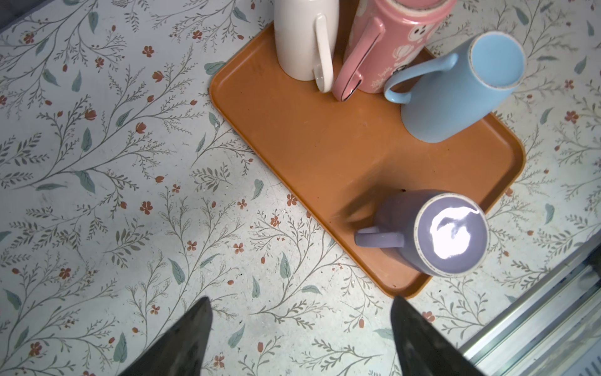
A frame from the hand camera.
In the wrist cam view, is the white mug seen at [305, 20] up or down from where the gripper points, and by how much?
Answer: Up 13.5 centimetres.
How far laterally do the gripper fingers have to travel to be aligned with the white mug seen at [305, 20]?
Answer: Right 0.8 centimetres.
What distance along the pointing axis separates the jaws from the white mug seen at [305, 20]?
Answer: 20.5 centimetres.
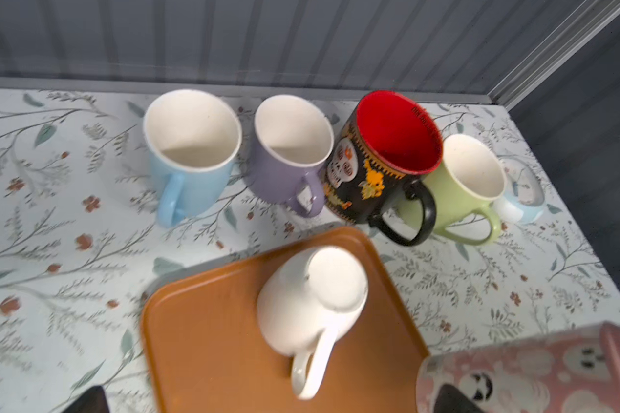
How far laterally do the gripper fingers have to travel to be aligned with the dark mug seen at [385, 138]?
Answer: Right 14.6 centimetres.
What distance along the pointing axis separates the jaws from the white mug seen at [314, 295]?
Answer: 13.4 centimetres.
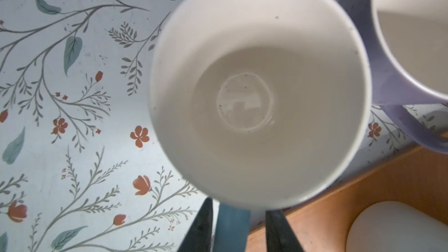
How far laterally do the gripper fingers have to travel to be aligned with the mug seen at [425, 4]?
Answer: Right 12.5 centimetres.
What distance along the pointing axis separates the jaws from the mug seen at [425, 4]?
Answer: 7.6 centimetres.
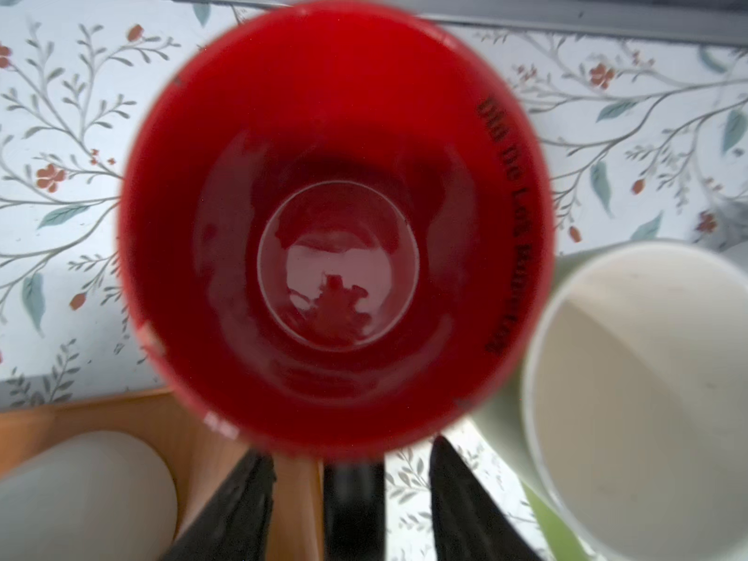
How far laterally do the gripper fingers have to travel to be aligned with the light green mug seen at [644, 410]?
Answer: Right 11.0 centimetres.
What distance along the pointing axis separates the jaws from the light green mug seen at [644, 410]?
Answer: 2.0 centimetres.
